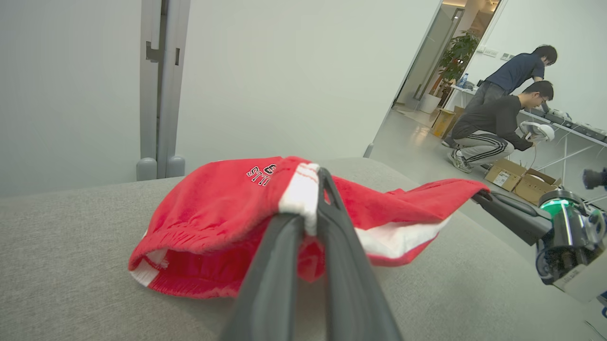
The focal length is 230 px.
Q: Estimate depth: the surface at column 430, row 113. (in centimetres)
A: 394.4 cm.
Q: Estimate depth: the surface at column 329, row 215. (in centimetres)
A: 7.3 cm.
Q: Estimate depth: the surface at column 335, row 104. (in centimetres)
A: 87.7 cm.
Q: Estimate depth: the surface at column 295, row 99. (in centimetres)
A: 74.5 cm.
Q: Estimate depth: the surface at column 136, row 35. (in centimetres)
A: 41.7 cm.
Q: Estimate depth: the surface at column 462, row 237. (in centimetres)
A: 43.3 cm.
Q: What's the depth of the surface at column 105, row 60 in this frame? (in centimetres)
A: 40.8 cm.
